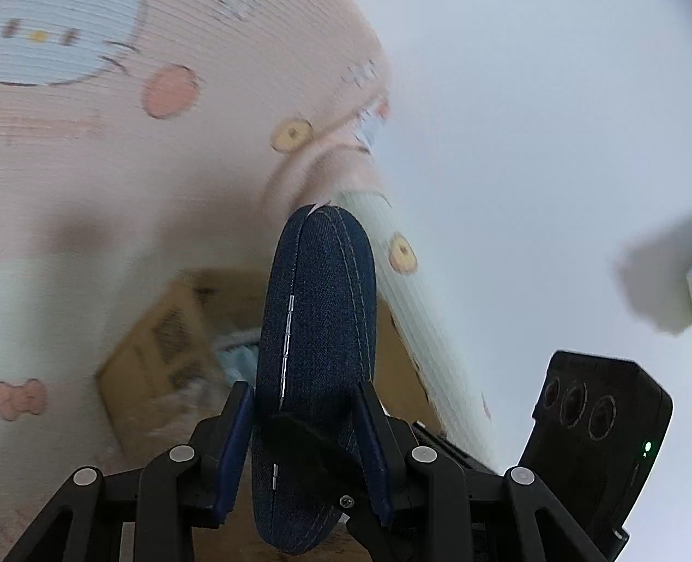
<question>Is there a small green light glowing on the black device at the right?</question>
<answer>Yes, it is glowing green</answer>
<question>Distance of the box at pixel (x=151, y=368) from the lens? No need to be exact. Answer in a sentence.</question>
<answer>The box at pixel (x=151, y=368) has a depth from the camera of 0.20 m.</answer>
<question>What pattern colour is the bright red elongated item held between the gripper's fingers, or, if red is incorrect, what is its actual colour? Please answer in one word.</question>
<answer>Blue</answer>
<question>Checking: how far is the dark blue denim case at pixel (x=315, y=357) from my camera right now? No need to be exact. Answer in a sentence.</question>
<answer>In camera coordinates, the dark blue denim case at pixel (x=315, y=357) has a depth of 0.12 m.</answer>
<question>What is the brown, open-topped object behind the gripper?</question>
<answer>A cardboard box</answer>
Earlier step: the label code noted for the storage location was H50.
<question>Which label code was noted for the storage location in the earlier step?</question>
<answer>H50</answer>
